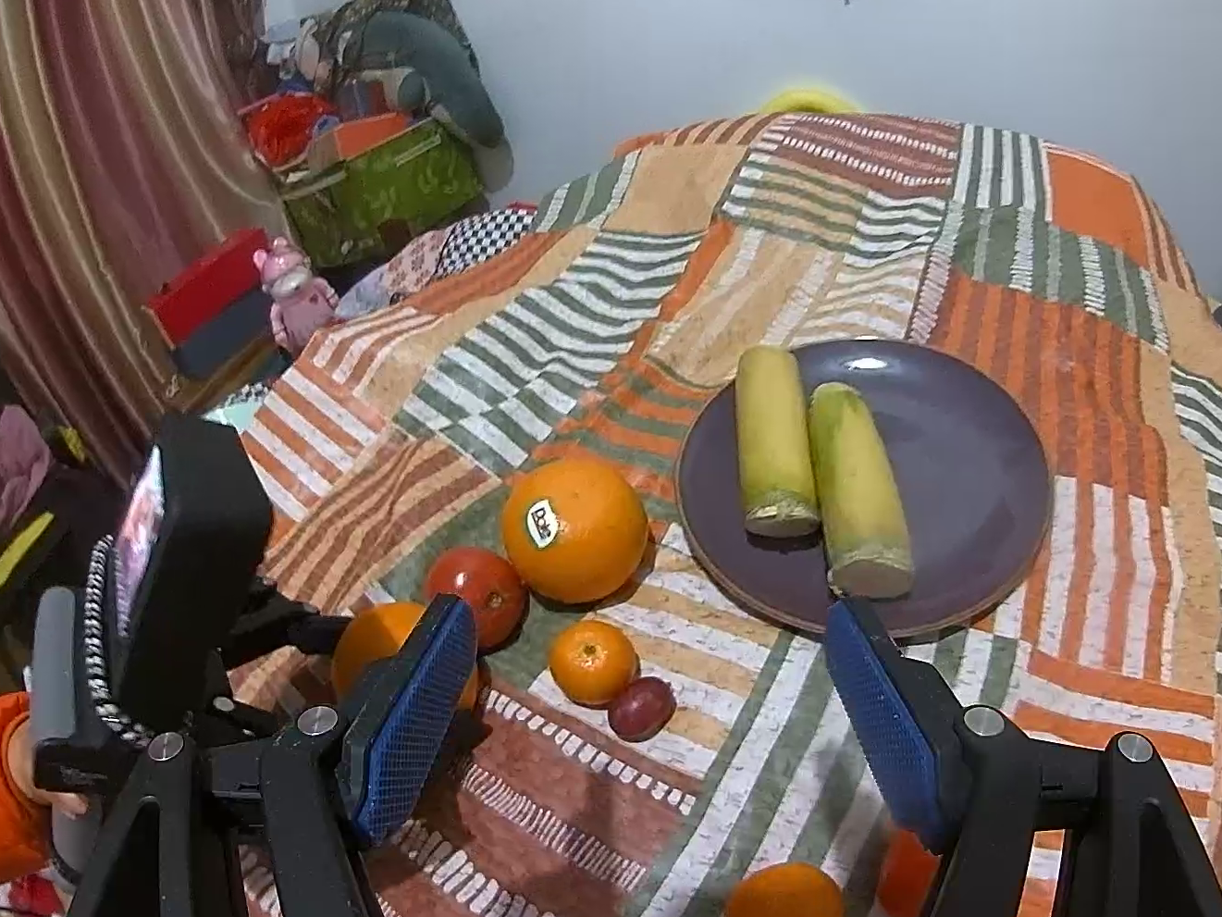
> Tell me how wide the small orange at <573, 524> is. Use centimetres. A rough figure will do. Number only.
6
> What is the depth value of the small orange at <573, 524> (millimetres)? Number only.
240
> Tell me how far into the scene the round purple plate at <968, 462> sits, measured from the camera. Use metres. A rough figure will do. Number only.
0.26
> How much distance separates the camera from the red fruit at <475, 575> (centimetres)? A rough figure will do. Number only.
25
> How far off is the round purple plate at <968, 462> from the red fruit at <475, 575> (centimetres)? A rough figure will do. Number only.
25
